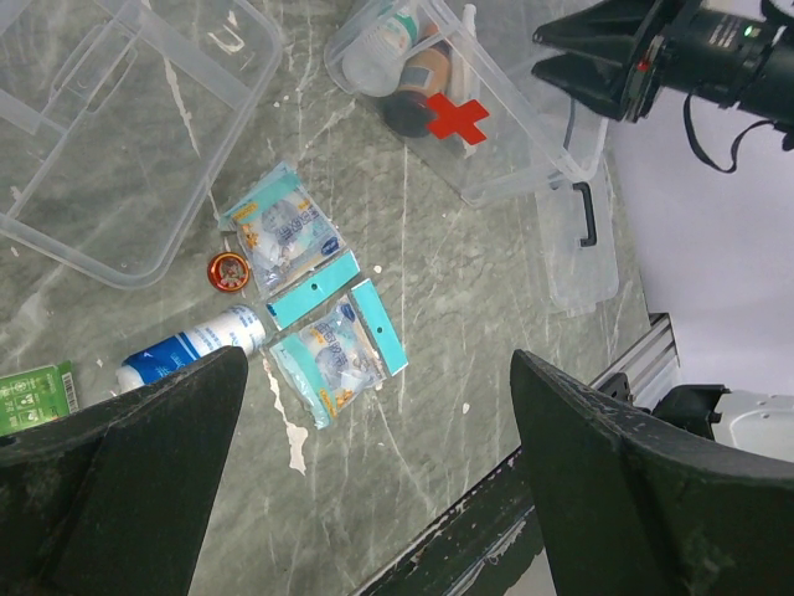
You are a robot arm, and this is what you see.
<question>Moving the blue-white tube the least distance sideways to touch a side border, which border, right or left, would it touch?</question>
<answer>left</answer>
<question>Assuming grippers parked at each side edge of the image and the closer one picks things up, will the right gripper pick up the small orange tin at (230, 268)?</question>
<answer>no</answer>
